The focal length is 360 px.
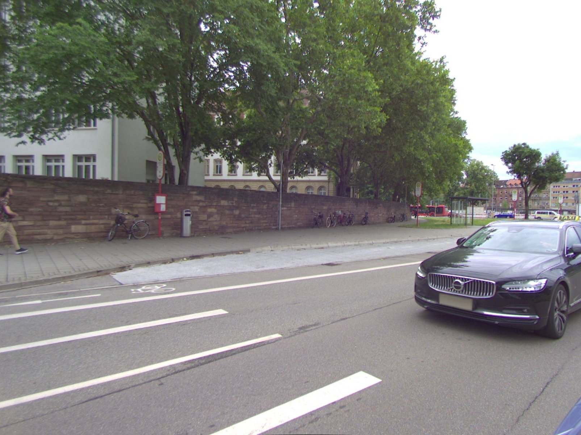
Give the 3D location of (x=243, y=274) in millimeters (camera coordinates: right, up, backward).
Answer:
(-1204, -1399, -9262)

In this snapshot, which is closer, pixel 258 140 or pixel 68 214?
pixel 68 214

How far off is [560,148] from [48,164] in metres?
59.1

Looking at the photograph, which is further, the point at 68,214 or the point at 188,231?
the point at 188,231

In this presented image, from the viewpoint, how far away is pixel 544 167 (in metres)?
48.8

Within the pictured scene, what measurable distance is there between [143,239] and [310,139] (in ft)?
32.4

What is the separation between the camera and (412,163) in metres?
27.8

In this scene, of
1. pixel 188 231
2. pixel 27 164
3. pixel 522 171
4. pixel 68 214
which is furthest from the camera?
pixel 522 171

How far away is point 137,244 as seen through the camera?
13.2m

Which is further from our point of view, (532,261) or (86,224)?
(86,224)

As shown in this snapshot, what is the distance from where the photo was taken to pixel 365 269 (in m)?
10.1

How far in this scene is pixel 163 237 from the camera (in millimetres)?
15507

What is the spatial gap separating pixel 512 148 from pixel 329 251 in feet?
161

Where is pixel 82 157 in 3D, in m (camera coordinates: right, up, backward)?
(-15.00, 4.18, -26.87)

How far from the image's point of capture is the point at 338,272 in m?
9.50

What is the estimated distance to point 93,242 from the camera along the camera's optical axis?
13.4 m

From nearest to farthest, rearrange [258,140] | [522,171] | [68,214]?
[68,214] → [258,140] → [522,171]

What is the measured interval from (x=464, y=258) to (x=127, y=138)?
22378 mm

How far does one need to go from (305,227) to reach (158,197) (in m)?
10.3

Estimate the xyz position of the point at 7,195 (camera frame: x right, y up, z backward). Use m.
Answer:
(-7.73, 0.57, -10.27)

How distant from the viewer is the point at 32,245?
12.1 meters

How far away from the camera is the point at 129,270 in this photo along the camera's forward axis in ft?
30.6

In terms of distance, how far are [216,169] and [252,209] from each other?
168 ft
